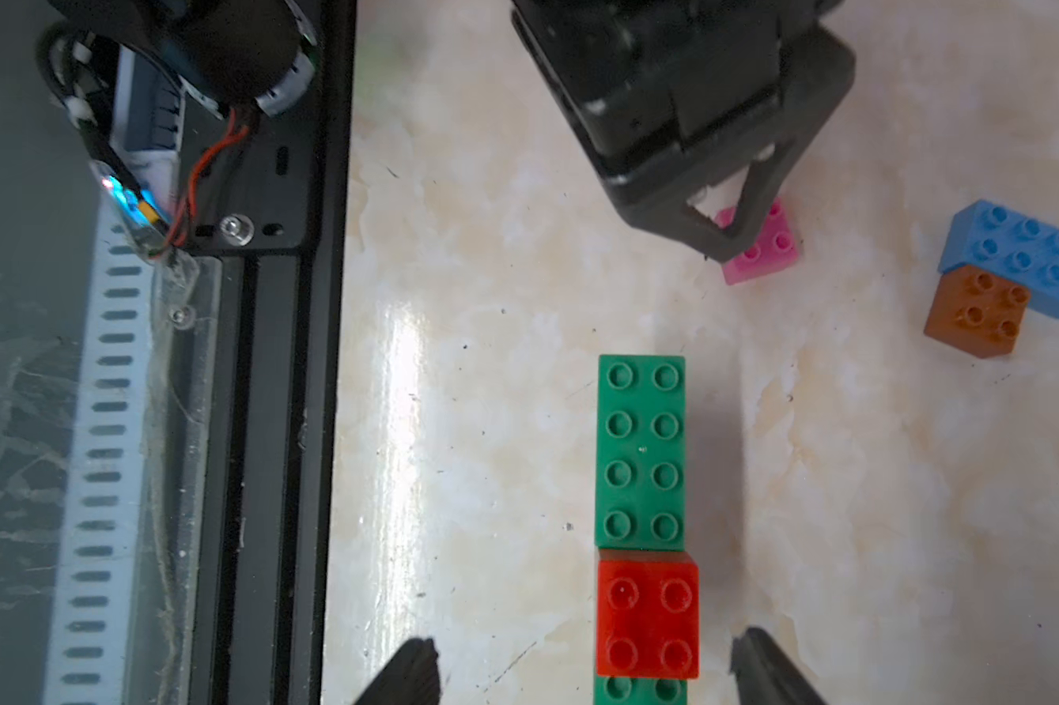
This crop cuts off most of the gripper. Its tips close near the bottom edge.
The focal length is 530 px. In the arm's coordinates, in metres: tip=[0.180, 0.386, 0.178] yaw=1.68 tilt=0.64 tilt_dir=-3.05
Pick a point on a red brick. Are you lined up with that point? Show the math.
Red brick: pixel (647, 617)
Where the gripper would land if lowered vertically: (585, 545)
Offset right in the picture ≈ 0.018 m
Offset up in the picture ≈ -0.008 m
Picture right, in the arm's axes = (cos(yaw), sin(yaw)) = (cos(1.68), sin(1.68)) = (-0.109, 0.994)
Picture up, in the arm's axes = (-sin(yaw), cos(yaw)) = (-0.994, -0.109)
Move = offset right · picture right + offset up · picture up = 0.018 · (-0.109, 0.994) + (-0.008) · (-0.994, -0.109) = (0.006, 0.019) m
New position = tip + move = (0.180, 0.386) + (0.006, 0.019) = (0.186, 0.405) m
Length of the move = √(0.006² + 0.019²) = 0.01992 m
Lined up (within 0.02 m)? 0.01992 < 0.02, so yes
